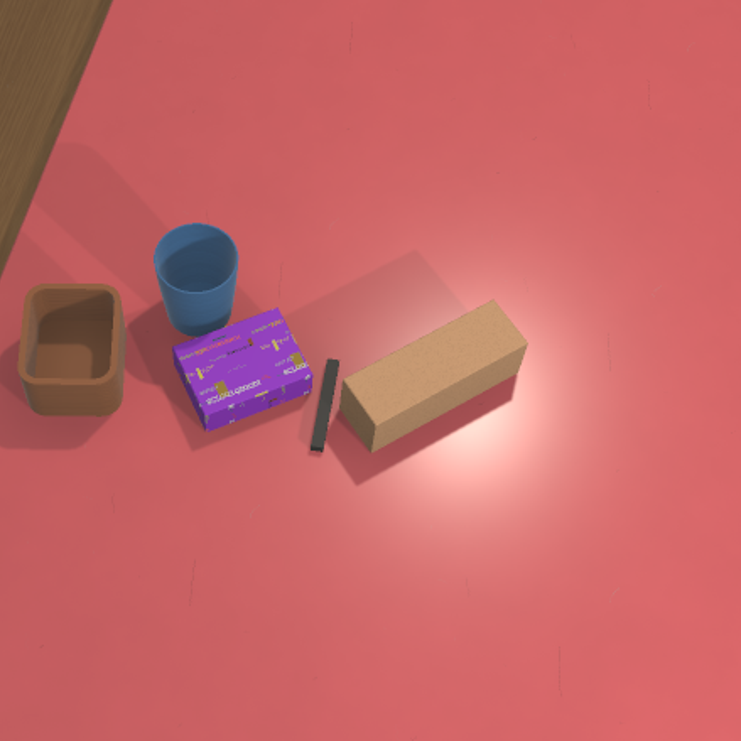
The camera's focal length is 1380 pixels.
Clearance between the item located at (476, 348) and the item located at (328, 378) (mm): 6 millimetres
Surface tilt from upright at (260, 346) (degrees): 90°
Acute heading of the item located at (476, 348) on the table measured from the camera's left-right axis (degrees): 33°
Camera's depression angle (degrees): 60°
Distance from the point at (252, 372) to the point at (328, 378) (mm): 64 millimetres
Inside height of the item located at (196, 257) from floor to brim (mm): 73 millimetres
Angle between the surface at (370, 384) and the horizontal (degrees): 0°
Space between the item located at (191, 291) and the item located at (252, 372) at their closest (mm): 11 millimetres
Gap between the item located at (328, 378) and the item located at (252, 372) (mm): 8 millimetres
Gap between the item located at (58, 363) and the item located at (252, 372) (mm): 40 millimetres
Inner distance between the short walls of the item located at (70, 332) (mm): 80 millimetres
